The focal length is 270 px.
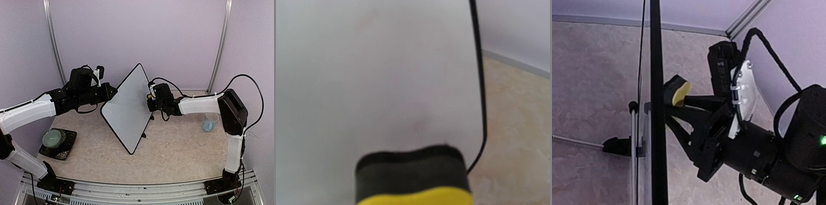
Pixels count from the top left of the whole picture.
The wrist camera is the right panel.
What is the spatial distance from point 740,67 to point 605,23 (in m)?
0.41

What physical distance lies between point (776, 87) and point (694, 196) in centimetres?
49.0

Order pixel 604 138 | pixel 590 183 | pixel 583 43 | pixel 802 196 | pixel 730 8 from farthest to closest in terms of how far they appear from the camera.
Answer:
1. pixel 730 8
2. pixel 583 43
3. pixel 604 138
4. pixel 590 183
5. pixel 802 196

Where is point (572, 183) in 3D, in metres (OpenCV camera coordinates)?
(-0.161, 0.116, 0.344)

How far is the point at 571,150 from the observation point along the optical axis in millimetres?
369

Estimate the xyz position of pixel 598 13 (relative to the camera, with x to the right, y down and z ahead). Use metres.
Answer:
(-0.206, -0.205, 0.571)

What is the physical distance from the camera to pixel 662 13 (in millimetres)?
678

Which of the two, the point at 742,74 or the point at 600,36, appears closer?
the point at 742,74

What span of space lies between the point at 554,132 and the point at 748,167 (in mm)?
279

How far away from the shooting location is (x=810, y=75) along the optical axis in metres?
0.73

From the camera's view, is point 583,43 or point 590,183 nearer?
point 590,183

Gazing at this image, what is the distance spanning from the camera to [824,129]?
0.20 meters

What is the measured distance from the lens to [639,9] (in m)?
0.62

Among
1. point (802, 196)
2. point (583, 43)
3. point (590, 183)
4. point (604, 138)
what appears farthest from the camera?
point (583, 43)

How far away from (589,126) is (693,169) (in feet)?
0.66

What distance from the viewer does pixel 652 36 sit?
140 millimetres

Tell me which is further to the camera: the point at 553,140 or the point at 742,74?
the point at 553,140

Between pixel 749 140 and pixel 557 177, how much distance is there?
26.0 cm

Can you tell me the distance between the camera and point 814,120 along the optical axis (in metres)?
0.21

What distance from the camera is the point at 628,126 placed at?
1.477 feet

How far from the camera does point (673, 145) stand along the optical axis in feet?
1.61

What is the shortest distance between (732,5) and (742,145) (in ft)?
1.99

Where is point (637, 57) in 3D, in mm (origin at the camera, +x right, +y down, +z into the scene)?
(-107, -95, 557)
